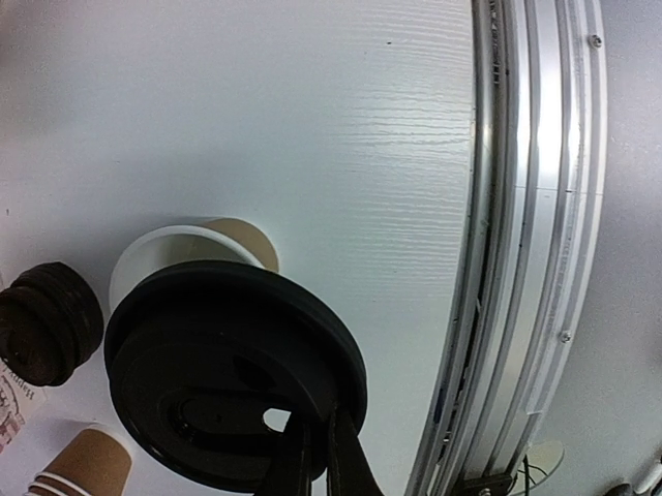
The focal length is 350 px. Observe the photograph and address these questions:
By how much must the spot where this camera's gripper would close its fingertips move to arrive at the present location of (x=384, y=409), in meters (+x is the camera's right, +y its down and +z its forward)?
(0.054, 0.090, 0.181)

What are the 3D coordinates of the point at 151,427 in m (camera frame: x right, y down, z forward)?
(-0.053, 0.058, 0.091)

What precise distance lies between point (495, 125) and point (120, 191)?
277 millimetres

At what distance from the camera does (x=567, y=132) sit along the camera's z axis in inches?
8.06

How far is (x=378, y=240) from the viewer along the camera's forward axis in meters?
0.236

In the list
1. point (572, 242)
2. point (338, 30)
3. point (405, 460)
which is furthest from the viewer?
point (405, 460)

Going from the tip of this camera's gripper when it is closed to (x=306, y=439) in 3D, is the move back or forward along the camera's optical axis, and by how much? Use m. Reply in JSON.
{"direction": "back", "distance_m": 0.017}

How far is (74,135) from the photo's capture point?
8.44 inches

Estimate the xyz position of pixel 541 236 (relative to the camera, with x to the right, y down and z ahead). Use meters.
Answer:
(0.162, -0.004, 0.224)

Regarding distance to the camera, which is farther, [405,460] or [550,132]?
[405,460]

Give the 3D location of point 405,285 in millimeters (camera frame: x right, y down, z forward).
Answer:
(60, 31, 245)

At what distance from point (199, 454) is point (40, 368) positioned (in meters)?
0.203

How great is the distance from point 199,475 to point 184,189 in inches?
7.12

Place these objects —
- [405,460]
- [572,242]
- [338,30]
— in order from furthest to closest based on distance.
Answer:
[405,460]
[572,242]
[338,30]

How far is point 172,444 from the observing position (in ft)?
0.305

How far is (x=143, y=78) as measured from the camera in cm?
20.6

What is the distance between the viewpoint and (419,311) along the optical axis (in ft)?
0.822

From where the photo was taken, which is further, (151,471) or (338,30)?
(151,471)

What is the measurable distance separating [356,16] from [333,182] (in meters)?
0.114

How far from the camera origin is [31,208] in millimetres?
228

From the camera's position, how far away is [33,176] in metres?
0.221

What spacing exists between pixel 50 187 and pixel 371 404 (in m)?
0.321

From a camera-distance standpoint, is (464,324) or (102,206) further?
(464,324)

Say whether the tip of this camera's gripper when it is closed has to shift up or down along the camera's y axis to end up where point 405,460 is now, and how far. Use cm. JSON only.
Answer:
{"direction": "down", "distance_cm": 16.1}

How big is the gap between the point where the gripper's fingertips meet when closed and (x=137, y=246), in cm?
11.1

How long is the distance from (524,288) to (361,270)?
12.7 cm

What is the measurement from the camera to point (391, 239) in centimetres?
23.6
